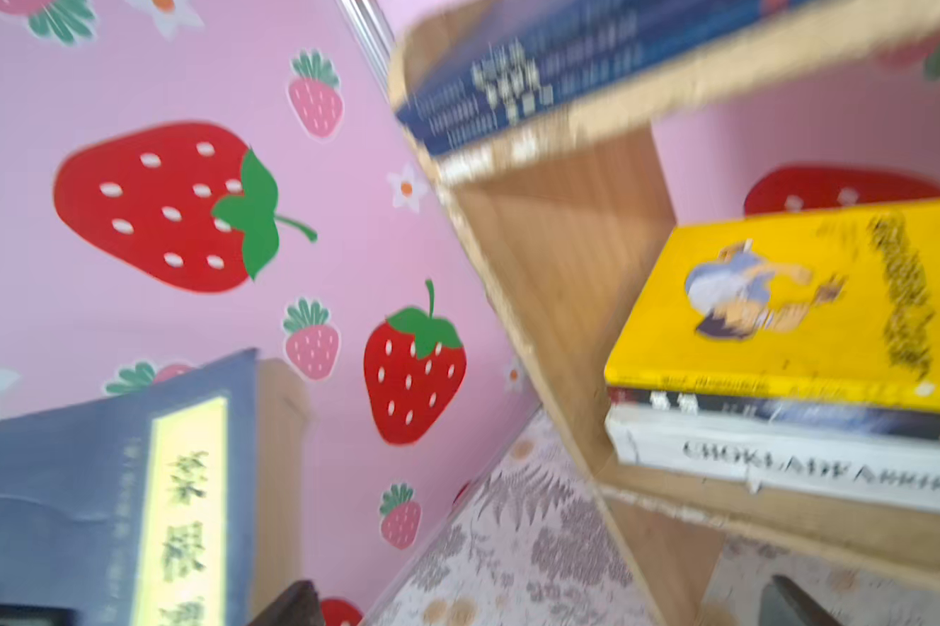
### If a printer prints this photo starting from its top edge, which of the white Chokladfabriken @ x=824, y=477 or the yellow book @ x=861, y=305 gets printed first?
the yellow book

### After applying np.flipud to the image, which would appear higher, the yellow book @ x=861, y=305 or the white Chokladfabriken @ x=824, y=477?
the white Chokladfabriken

